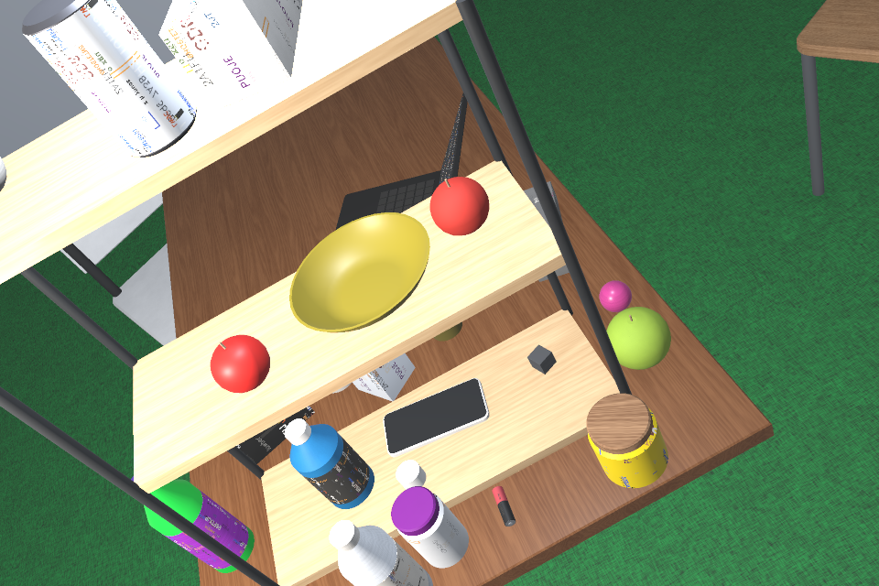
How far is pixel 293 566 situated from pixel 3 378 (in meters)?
2.443

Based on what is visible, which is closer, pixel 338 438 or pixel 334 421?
pixel 338 438

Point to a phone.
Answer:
[435,417]

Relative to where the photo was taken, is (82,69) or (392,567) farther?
(392,567)

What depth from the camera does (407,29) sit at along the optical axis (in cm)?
58.0

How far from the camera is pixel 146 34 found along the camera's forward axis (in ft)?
12.659

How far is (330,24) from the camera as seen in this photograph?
64.1 cm

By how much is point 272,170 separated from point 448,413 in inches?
34.49

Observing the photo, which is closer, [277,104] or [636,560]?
[277,104]

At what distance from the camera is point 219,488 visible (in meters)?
1.163

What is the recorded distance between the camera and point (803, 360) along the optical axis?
1706mm

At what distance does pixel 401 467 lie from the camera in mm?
1008

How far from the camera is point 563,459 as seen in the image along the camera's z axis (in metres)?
0.966

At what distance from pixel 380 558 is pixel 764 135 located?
1.832 metres

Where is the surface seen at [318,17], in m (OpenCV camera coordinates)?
(-0.103, -0.234, 0.659)

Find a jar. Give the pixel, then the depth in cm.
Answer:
(627, 440), 84.2 cm

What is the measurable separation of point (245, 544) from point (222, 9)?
74.5 centimetres

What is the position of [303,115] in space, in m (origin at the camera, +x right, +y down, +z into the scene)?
(-0.320, -0.417, 1.819)

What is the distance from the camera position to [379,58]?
1.925ft
